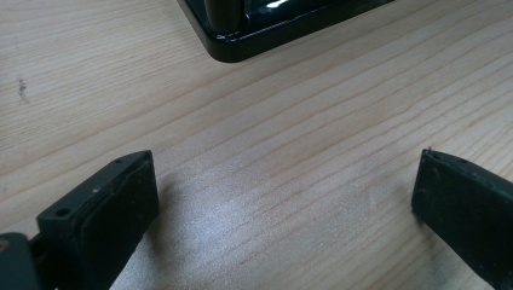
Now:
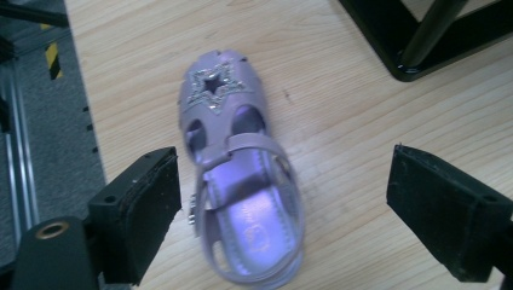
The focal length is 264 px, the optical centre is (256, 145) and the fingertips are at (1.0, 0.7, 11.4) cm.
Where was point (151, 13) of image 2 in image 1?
out of view
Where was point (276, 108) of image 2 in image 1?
out of view
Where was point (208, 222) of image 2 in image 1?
out of view
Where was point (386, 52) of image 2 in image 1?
[194, 14]
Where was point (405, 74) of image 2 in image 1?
[224, 46]
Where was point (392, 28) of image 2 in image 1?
out of view
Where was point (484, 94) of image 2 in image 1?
[351, 79]
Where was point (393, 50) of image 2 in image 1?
[202, 11]
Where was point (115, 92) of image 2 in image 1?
out of view
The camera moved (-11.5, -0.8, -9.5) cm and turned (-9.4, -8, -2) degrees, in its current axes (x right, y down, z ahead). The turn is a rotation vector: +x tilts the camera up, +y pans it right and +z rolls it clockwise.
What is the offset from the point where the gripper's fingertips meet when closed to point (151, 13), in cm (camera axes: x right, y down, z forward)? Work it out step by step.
In image 1: out of view, so can't triangulate
Depth ≈ 27.0 cm
Right of the camera = (x − centre x) × depth ÷ focal length = (151 − 256) × 27.0 ÷ 264 = -10.7 cm
Down from the camera = (y − centre y) × depth ÷ focal length = (13 − 145) × 27.0 ÷ 264 = -13.5 cm
Offset = (right, down, depth) − fingertips = (-10.7, -13.5, 27.0) − (1.0, 0.7, 11.4) = (-11.7, -14.2, 15.6) cm
Would closing now pinch that exact spot? no
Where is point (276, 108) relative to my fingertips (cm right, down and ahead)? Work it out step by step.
In image 1: out of view, so can't triangulate
Depth ≈ 22.1 cm
Right of the camera = (x − centre x) × depth ÷ focal length = (276 − 256) × 22.1 ÷ 264 = 1.7 cm
Down from the camera = (y − centre y) × depth ÷ focal length = (108 − 145) × 22.1 ÷ 264 = -3.1 cm
Offset = (right, down, depth) − fingertips = (1.7, -3.1, 22.1) − (1.0, 0.7, 11.4) = (0.7, -3.8, 10.7) cm
Would closing now pinch that exact spot? no
